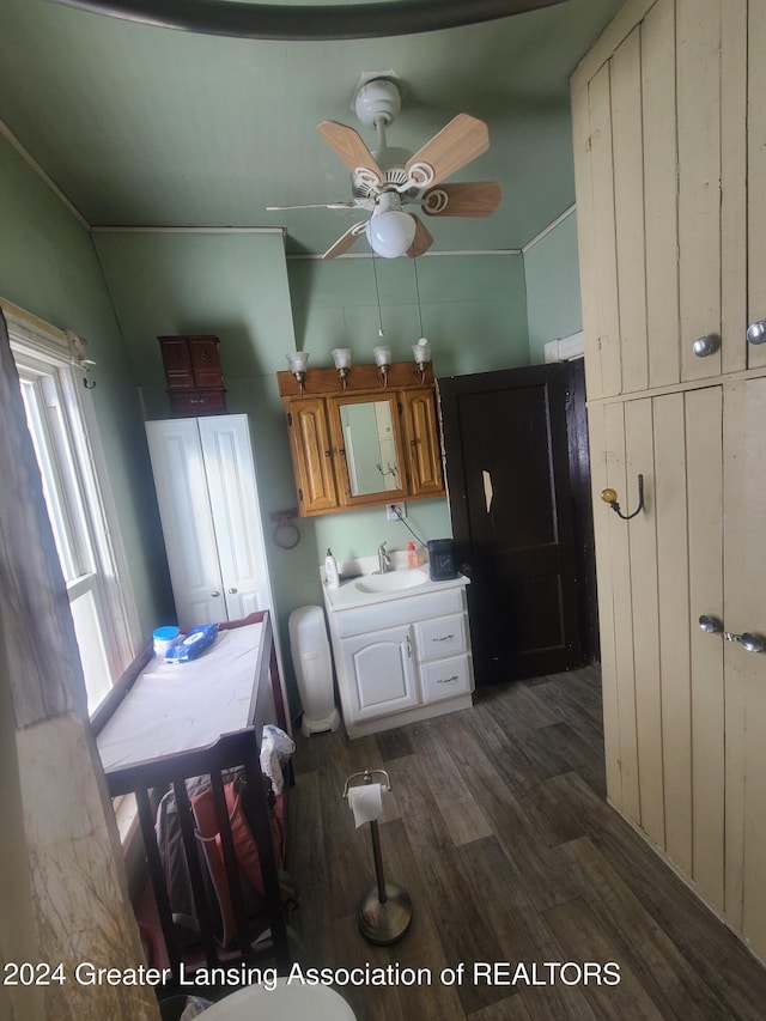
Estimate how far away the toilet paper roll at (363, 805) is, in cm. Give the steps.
Edges: (362, 784), (362, 827)
Real size ≈ 11.9 cm
Size in pixels = 827 − 784 = 43 px
Focal length ≈ 400 px
Depth = focal length × real size ÷ size in pixels = 400 × 11.9 ÷ 43 = 110.7 cm
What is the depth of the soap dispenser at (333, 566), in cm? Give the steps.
Edges: (330, 549), (333, 588)
Real size ≈ 23.2 cm
Size in pixels = √((333 − 330)² + (588 − 549)²) = 39 px
Depth = focal length × real size ÷ size in pixels = 400 × 23.2 ÷ 39 = 237.9 cm
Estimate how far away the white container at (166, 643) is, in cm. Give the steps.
Edges: (163, 626), (163, 659)
Real size ≈ 13.7 cm
Size in pixels = 659 − 626 = 33 px
Depth = focal length × real size ÷ size in pixels = 400 × 13.7 ÷ 33 = 166.1 cm
